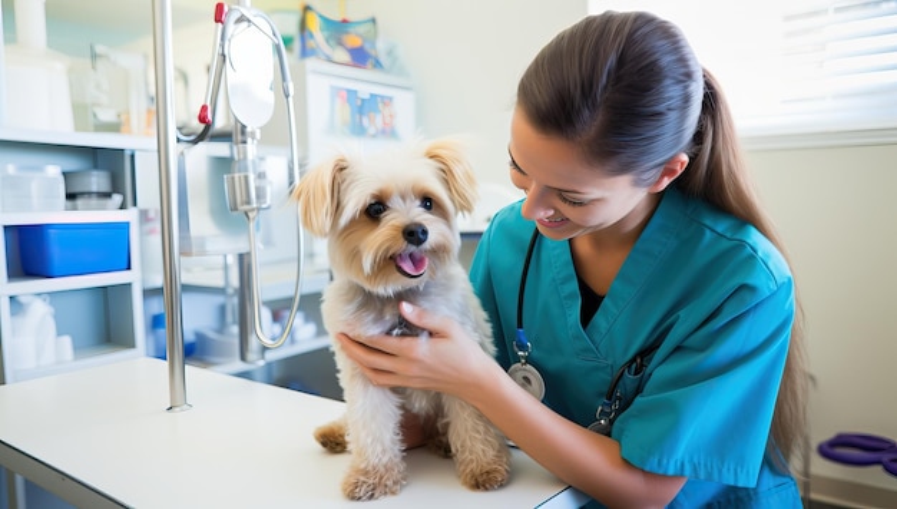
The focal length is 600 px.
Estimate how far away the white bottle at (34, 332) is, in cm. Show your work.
Endpoints: (31, 294), (36, 366)
Actual size ≈ 18.8 cm
Apparent size = sqrt((36 - 31)^2 + (366 - 294)^2) = 72 px
Distance = focal length * actual size / apparent size = 600 * 18.8 / 72 = 156.7 cm
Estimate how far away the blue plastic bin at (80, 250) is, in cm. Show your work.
Endpoints: (18, 251), (130, 248)
Actual size ≈ 29.7 cm
Apparent size = sqrt((130 - 18)^2 + (251 - 248)^2) = 112 px
Distance = focal length * actual size / apparent size = 600 * 29.7 / 112 = 159.1 cm
